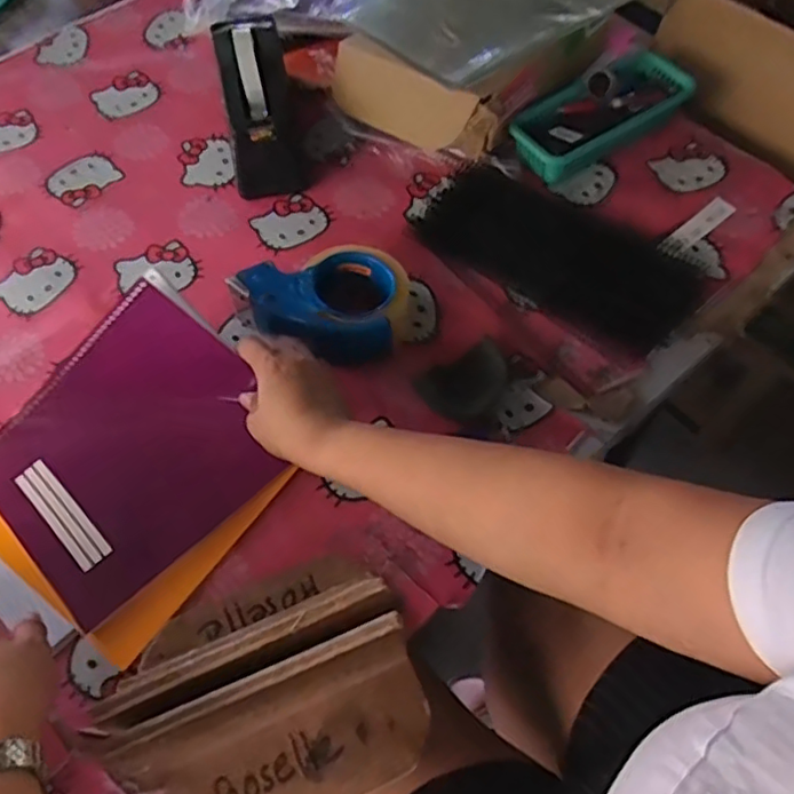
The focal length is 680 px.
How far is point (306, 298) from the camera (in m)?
0.637
